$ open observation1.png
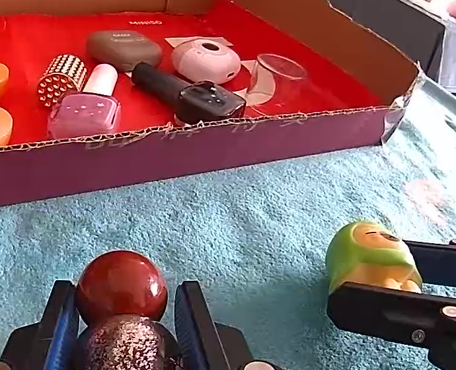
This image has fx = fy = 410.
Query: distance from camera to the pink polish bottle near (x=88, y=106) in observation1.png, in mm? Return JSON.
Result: {"answer_mm": 199}
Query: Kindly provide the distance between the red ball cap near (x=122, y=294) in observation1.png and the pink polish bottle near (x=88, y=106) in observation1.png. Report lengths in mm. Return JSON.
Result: {"answer_mm": 128}
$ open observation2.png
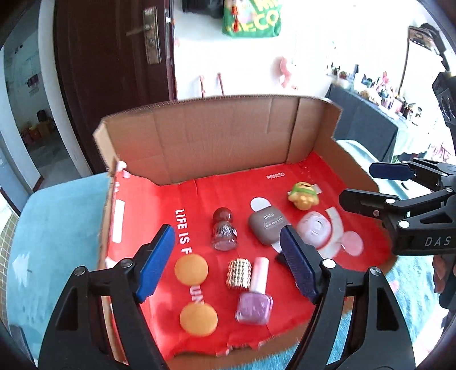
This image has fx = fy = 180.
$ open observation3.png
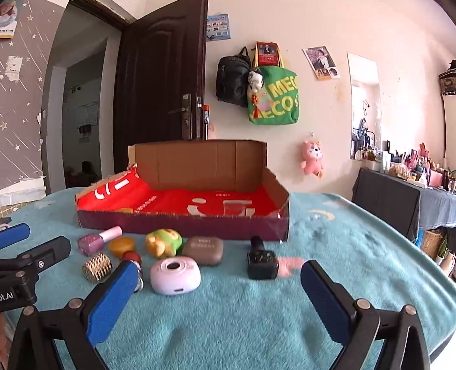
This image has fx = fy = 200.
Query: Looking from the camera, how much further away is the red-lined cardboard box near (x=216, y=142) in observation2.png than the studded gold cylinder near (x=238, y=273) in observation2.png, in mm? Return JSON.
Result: {"answer_mm": 91}
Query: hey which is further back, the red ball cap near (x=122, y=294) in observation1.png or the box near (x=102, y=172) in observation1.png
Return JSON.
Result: {"answer": "box"}
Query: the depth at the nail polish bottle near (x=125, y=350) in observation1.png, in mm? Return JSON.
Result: {"answer_mm": 86}
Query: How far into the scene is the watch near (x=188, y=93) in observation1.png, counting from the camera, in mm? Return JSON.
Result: {"answer_mm": 237}
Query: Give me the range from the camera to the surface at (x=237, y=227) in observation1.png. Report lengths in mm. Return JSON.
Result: {"answer_mm": 195}
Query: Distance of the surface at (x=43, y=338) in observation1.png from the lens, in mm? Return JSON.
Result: {"answer_mm": 81}
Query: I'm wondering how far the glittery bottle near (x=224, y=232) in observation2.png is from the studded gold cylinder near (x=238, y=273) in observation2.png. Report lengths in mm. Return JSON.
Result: {"answer_mm": 52}
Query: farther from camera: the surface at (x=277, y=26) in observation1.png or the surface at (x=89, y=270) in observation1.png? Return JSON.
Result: {"answer": "surface at (x=277, y=26) in observation1.png"}
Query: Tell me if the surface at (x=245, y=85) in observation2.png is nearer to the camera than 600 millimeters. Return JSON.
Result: {"answer": false}
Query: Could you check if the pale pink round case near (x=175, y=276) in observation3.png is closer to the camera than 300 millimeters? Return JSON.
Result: {"answer": true}
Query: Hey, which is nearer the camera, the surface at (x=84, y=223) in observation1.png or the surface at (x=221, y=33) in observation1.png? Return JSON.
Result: {"answer": "surface at (x=84, y=223) in observation1.png"}
